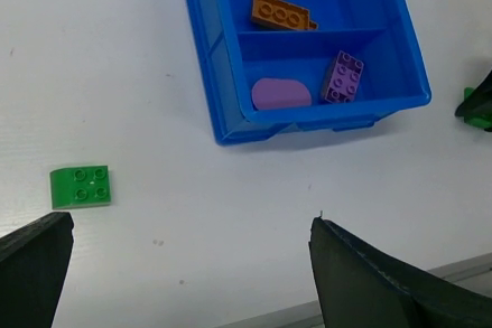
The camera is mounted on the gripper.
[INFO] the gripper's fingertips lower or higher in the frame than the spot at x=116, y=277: Higher
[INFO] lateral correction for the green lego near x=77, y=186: Left
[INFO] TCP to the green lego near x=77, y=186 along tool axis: 0.140 meters
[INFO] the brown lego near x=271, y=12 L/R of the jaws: Right
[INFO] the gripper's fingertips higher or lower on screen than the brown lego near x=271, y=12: Lower
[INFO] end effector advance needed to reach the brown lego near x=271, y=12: 0.327 meters
